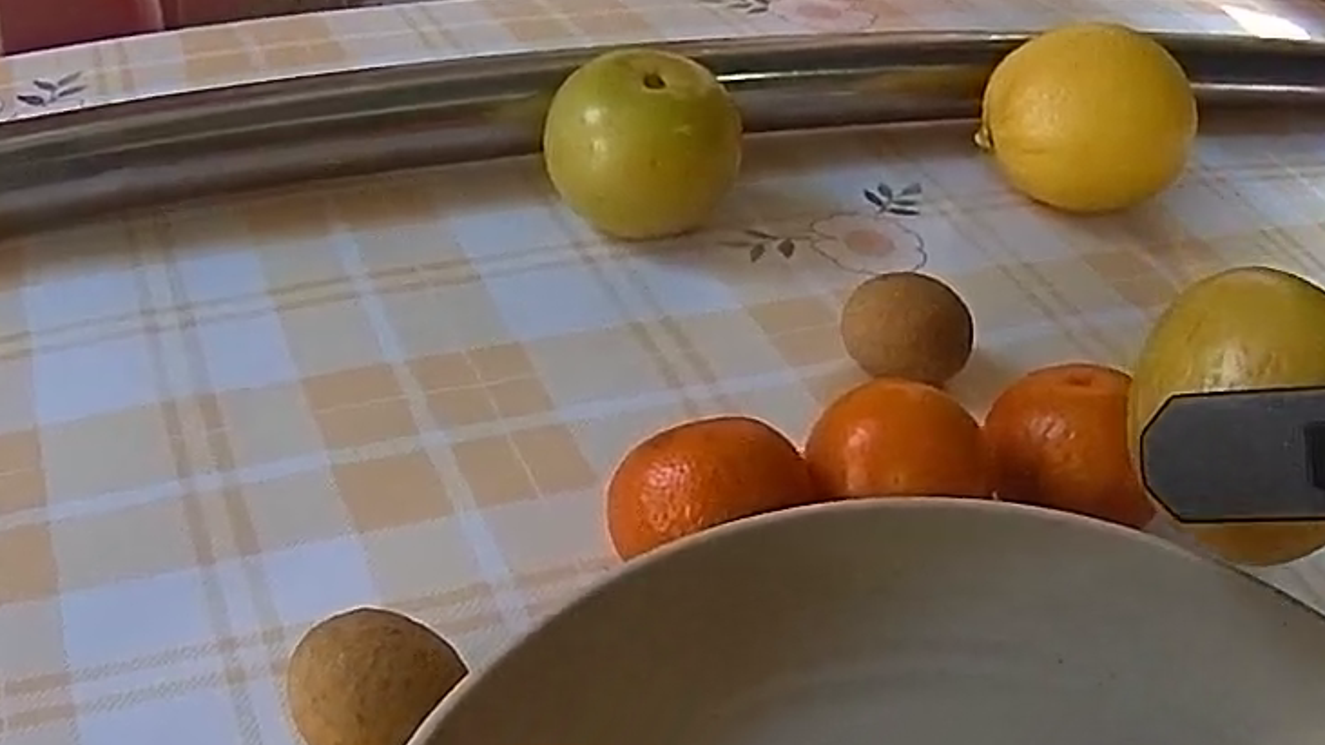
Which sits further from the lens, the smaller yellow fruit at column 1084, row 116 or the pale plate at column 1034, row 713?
smaller yellow fruit
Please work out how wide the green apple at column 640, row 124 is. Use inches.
1.8
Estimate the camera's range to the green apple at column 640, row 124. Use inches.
12.2
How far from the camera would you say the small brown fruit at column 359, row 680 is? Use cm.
20.1
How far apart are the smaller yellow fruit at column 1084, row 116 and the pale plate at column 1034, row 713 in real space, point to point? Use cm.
19.1
